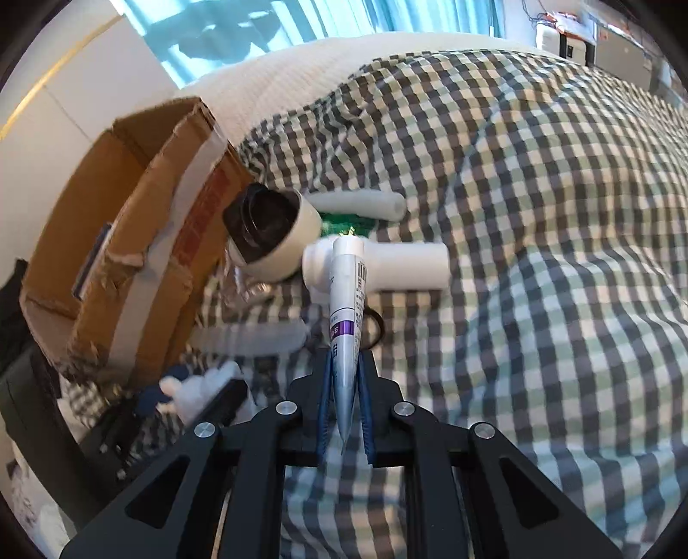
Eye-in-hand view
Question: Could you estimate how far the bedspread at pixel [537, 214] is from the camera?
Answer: ~139mm

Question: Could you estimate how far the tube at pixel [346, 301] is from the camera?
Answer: ~128mm

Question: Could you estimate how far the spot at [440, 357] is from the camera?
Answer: ~160mm

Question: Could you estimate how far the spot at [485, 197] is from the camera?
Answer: ~161mm

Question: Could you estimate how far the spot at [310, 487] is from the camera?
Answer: ~133mm

